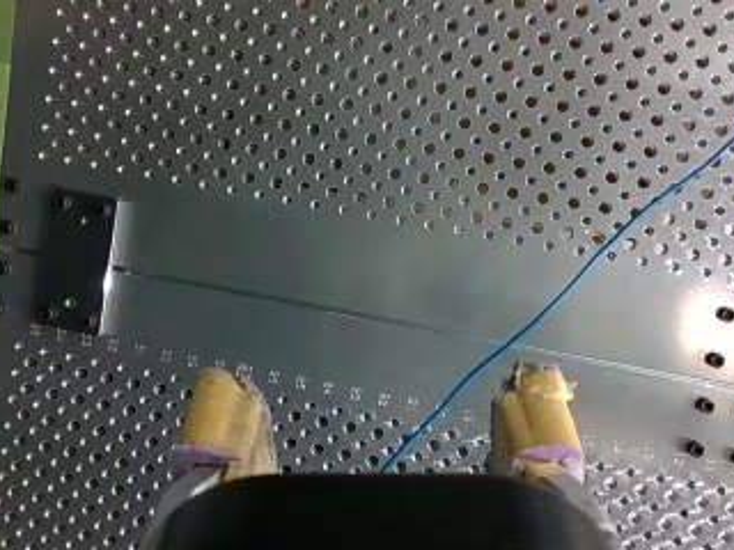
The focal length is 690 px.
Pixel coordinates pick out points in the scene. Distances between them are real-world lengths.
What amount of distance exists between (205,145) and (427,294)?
0.607 feet

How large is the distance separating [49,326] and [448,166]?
0.306 meters

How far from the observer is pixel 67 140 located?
494 millimetres

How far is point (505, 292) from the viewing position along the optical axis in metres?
0.462

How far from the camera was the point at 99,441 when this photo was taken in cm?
50.4

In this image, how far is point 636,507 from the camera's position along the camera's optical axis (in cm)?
45.8

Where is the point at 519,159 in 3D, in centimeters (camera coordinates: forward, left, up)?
(46.0, -10.1, 7.7)

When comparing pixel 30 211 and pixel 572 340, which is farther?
pixel 30 211

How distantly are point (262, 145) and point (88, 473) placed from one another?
0.271 metres

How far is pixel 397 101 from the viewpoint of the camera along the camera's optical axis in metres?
0.465

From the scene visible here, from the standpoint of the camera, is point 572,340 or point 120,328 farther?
point 120,328

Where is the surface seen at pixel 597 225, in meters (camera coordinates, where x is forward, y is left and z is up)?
(0.452, -0.151, 0.032)

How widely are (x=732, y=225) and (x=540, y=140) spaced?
5.27 inches

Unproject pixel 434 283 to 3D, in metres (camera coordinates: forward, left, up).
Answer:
(0.468, -0.046, -0.005)

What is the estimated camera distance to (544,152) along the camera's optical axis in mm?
454

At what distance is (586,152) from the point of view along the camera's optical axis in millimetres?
450

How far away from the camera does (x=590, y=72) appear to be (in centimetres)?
44.8

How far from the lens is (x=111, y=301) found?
49.7 cm

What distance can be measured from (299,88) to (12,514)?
37.9 cm

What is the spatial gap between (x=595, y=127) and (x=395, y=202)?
0.451 ft
